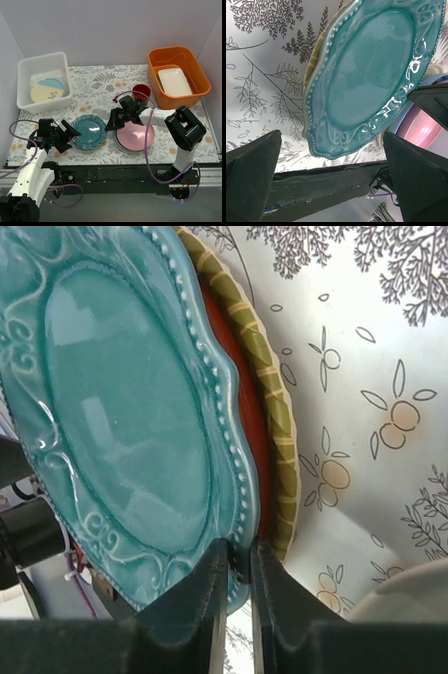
How far do the arm's fingertips sit from the red plate near [257, 433]? Use a full sentence. -> The distance separating the red plate near [257, 433] from the fingertips is 4.1 centimetres.
